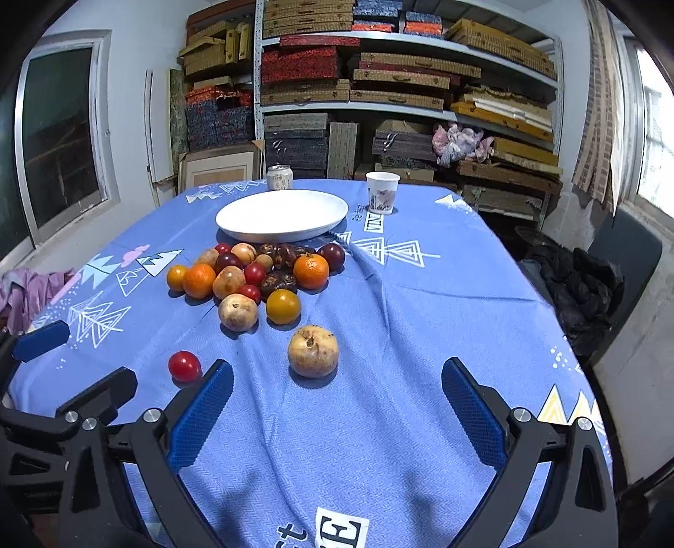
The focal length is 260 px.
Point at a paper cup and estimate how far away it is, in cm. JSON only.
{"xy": [382, 185], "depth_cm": 50.9}
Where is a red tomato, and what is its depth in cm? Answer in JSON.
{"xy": [183, 364], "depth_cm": 19.9}
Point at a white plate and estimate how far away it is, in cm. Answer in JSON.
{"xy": [277, 216], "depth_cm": 52.4}
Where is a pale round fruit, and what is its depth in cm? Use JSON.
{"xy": [237, 311], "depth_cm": 25.5}
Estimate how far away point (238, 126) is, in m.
1.379
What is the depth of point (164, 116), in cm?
115.7
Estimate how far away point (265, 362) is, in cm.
23.6
